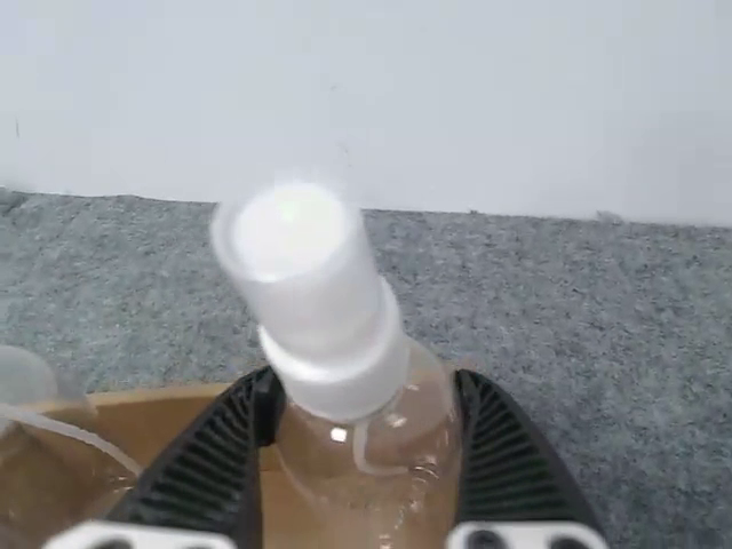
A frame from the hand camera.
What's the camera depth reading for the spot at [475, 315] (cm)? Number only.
23.3
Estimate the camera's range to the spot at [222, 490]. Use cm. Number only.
8.6
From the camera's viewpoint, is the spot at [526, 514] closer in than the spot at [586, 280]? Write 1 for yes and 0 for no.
1
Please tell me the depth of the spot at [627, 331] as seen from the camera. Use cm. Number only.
21.8
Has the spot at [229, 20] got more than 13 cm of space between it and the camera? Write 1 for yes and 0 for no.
1
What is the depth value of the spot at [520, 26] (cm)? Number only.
21.6
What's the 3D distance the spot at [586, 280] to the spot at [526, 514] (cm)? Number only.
17.8
